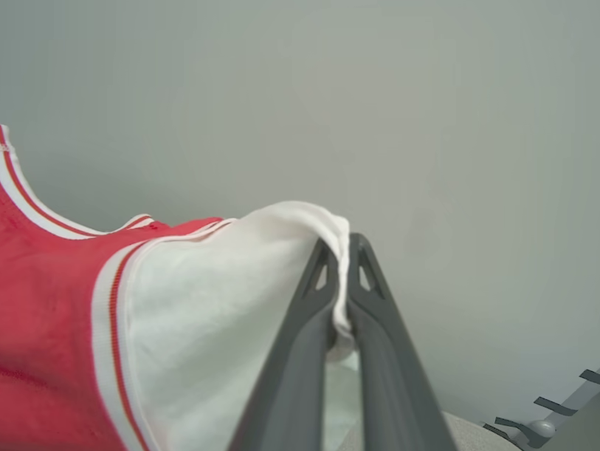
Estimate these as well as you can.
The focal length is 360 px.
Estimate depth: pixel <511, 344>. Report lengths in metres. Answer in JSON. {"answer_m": 0.528}
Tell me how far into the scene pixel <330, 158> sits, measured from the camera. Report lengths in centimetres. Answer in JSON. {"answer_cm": 48.3}
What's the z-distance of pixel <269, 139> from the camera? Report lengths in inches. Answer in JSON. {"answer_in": 19.9}
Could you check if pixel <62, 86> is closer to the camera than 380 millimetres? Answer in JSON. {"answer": false}
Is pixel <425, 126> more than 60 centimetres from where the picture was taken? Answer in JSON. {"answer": false}
